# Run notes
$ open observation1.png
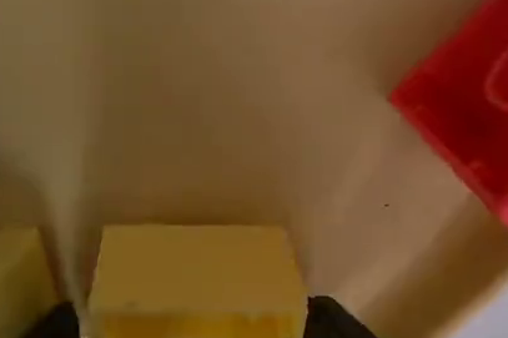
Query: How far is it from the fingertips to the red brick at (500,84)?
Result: 6.7 cm
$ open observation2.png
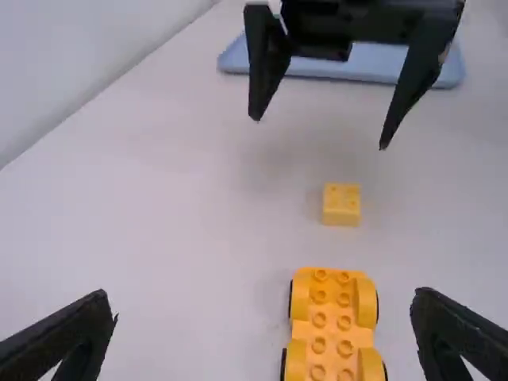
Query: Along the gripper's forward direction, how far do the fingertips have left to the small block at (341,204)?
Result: 17.2 cm
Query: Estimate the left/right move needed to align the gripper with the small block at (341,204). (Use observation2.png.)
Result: 7.1 cm to the right
